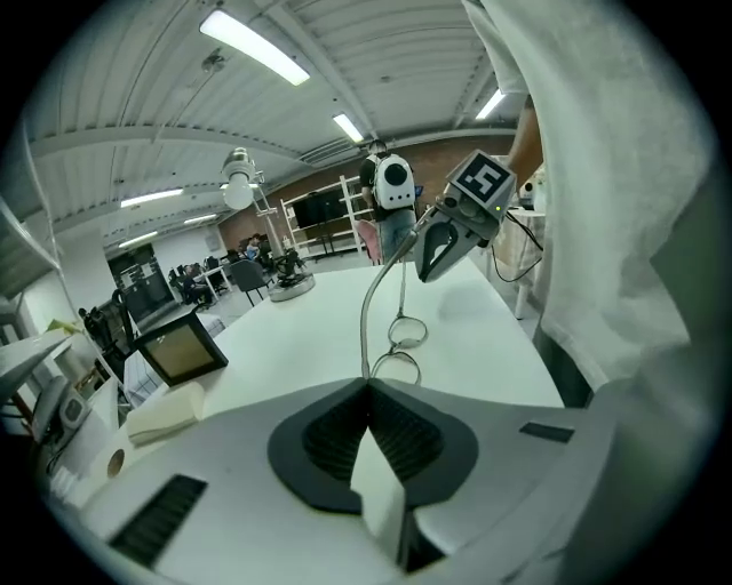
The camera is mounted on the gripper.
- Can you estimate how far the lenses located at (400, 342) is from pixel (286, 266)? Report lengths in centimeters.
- Best guess: 39.9 centimeters.
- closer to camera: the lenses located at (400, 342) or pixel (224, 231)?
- The closer one is the lenses located at (400, 342).
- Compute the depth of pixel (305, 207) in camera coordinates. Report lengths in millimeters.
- 4200 millimeters from the camera.
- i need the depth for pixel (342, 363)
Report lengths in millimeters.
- Estimated at 209 millimeters.
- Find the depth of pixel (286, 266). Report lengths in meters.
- The depth is 0.476 meters.
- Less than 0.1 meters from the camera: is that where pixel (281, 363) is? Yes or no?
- No.
